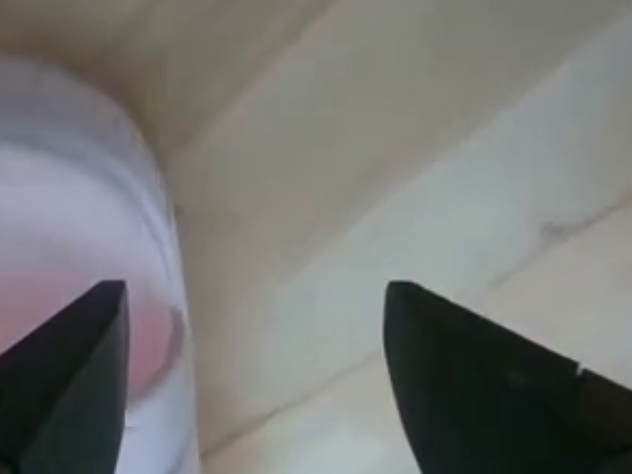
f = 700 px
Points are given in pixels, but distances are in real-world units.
As the crow flies, the point at x=335, y=156 to the point at x=344, y=184 is 0.008 m.
The direct distance between the point at x=395, y=421 and the point at x=328, y=87 works out to 0.120 m.
The point at x=395, y=421 sits 0.219 m from the camera.
The z-distance from the camera to the point at x=497, y=48 is 0.136 m.
Between the point at x=335, y=156 and the point at x=87, y=464, the one closer to the camera is the point at x=87, y=464.
